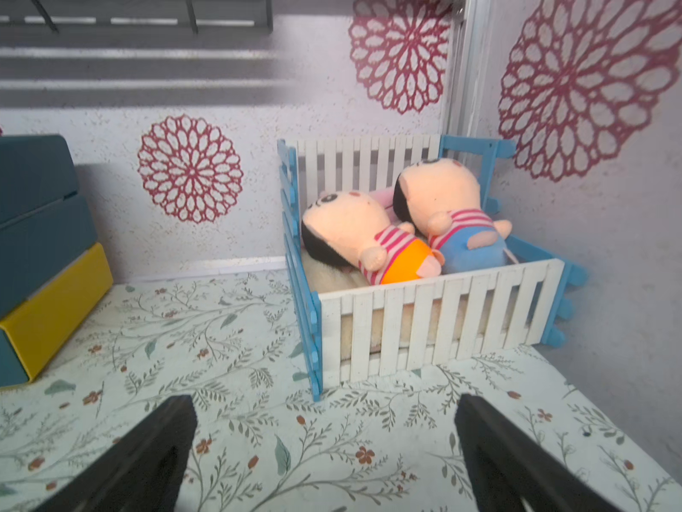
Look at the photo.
Prompt: left or right of the jaws: the yellow slab at (42, 322)
Response: left

Prompt: How much reach is still needed along the approach axis to get level with the yellow slab at (42, 322) in mm? A rough figure will do.
Response: 193

